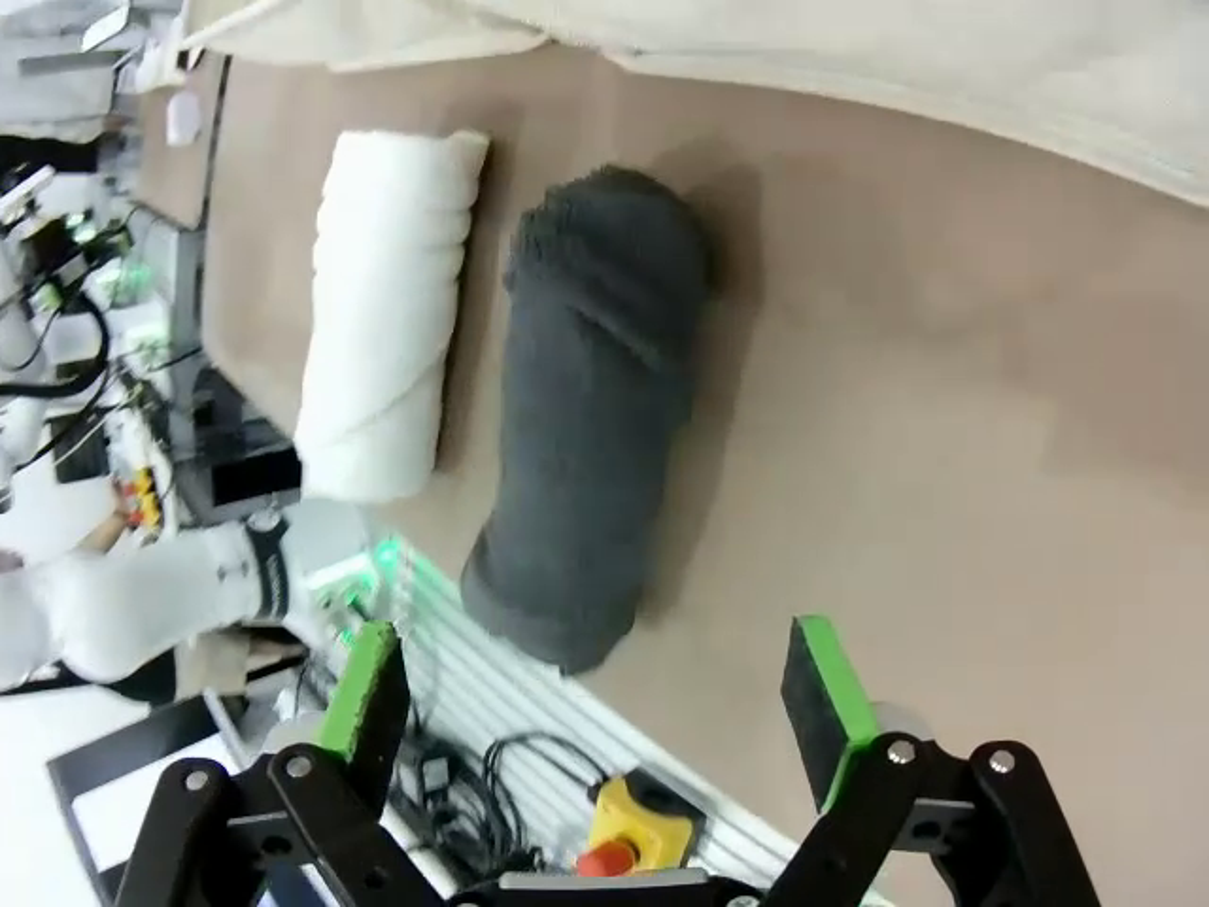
Prompt: How wide is the grey towel seen at x=607, y=278, for grasping purposes? A rough figure will do.
Response: 67 mm.

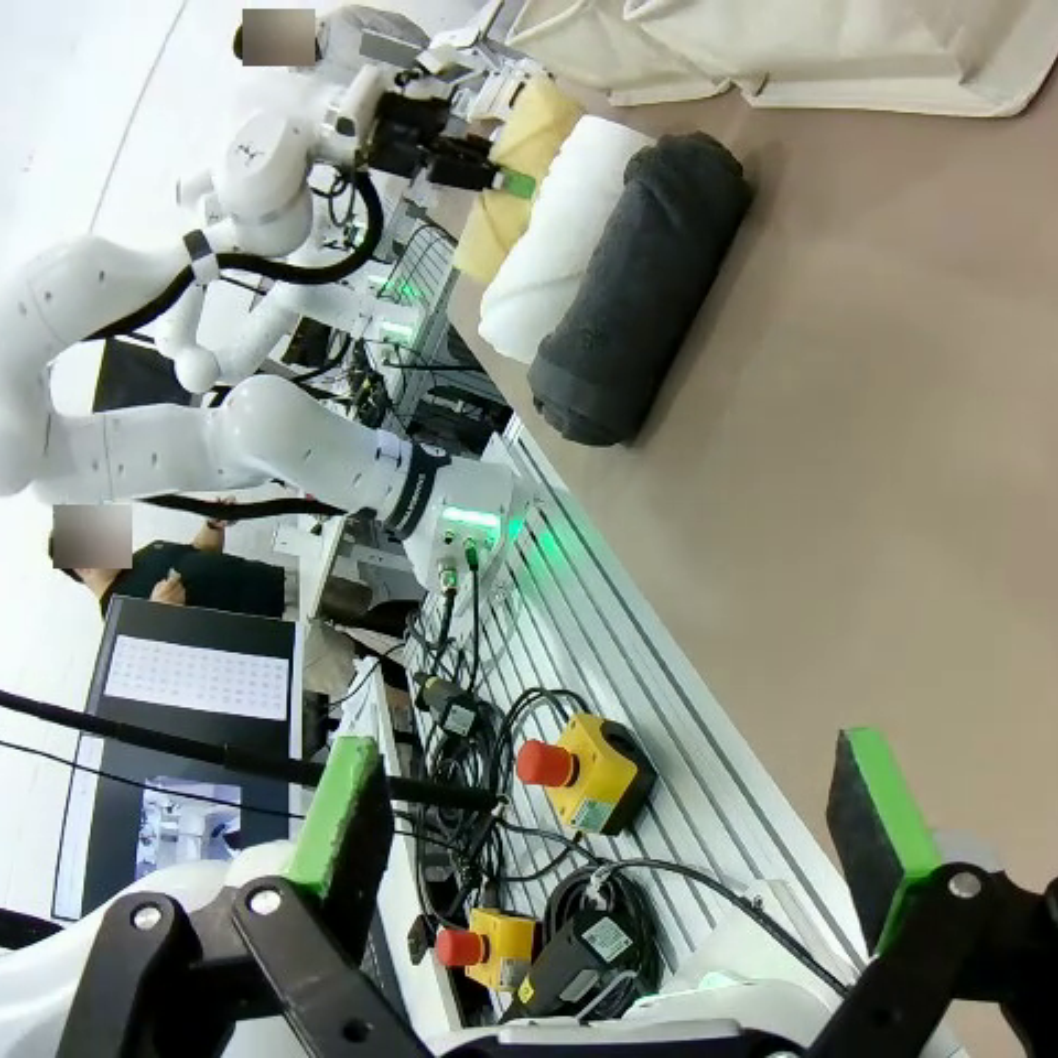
Prompt: How wide is the dark grey towel seen at x=602, y=364, for grasping purposes? A rough figure will do.
Response: 72 mm.

